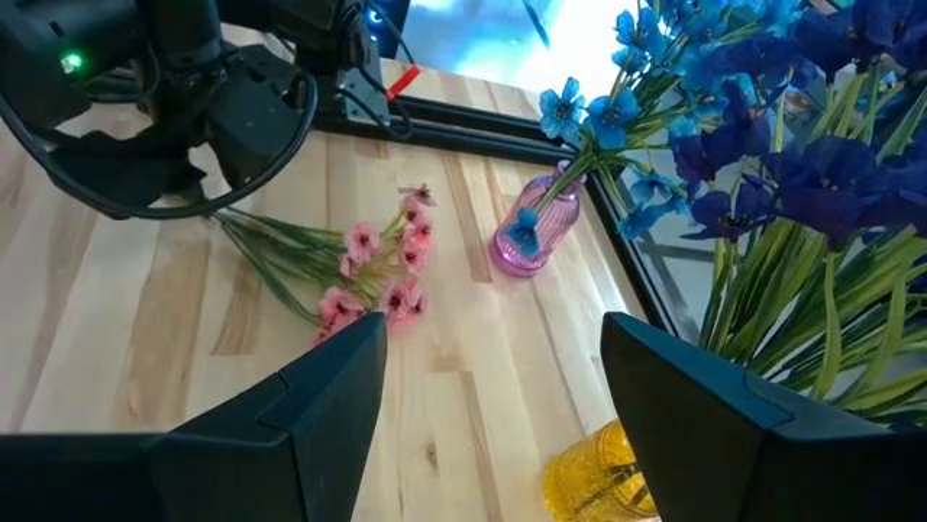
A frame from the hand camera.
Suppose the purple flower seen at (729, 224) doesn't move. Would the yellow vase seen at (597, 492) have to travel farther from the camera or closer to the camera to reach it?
closer

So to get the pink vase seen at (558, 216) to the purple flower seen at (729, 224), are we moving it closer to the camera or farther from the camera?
closer

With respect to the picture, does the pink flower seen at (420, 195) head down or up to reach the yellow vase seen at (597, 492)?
down

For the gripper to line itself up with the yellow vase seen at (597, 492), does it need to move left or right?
right

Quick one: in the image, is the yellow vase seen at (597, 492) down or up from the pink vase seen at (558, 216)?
down

